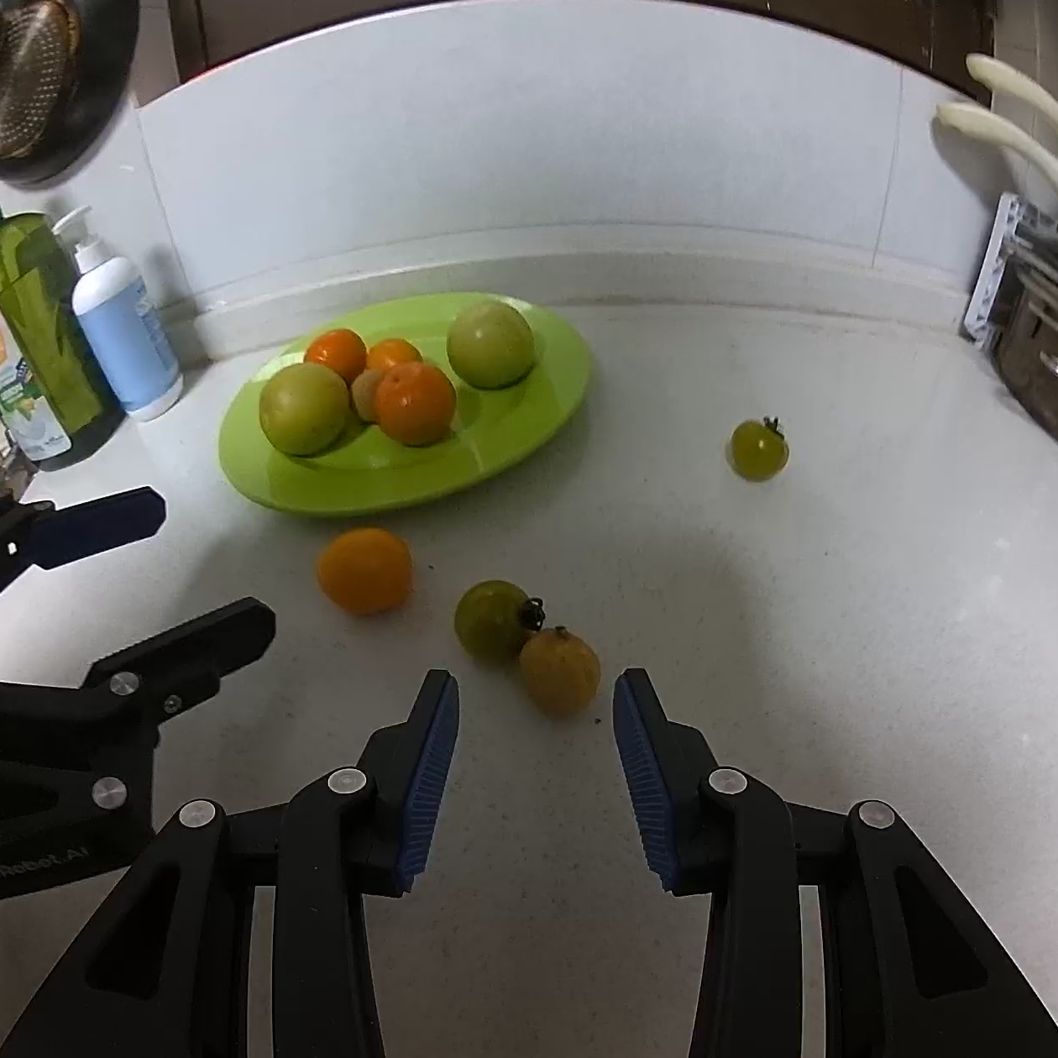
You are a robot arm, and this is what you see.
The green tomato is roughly 3 centimeters across.
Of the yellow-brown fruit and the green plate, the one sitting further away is the green plate.
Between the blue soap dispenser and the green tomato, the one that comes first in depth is the green tomato.
